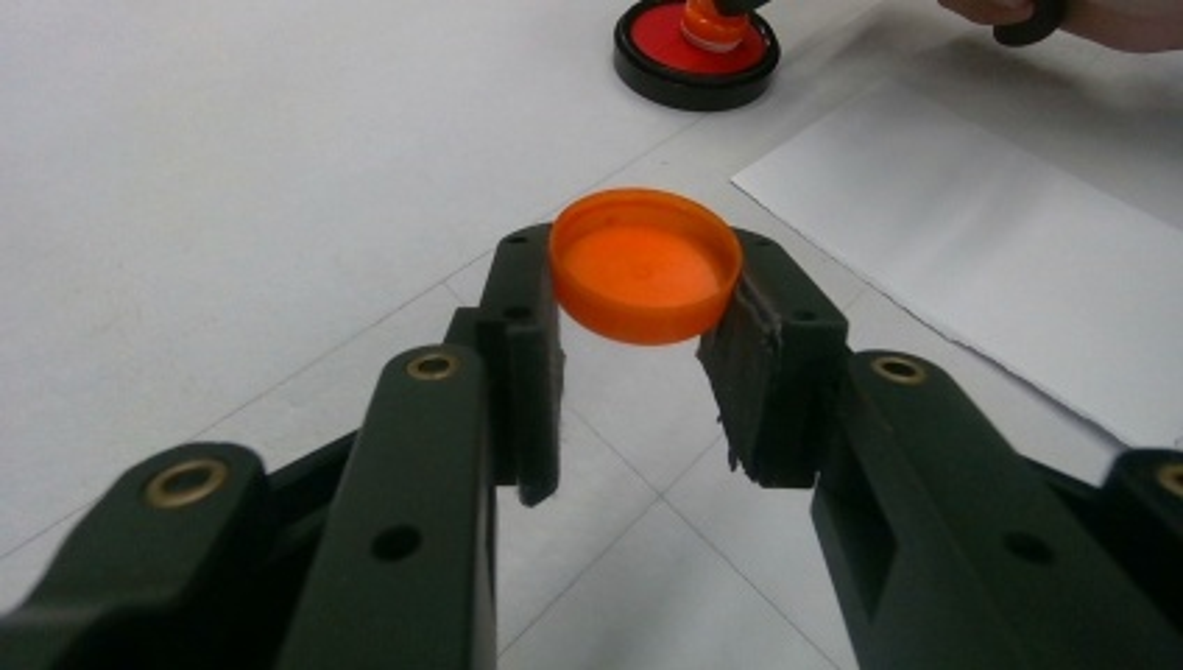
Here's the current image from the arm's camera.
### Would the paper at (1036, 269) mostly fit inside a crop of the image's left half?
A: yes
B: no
B

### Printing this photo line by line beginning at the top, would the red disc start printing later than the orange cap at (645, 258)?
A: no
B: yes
A

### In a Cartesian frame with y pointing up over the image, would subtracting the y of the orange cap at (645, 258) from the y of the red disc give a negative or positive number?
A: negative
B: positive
B

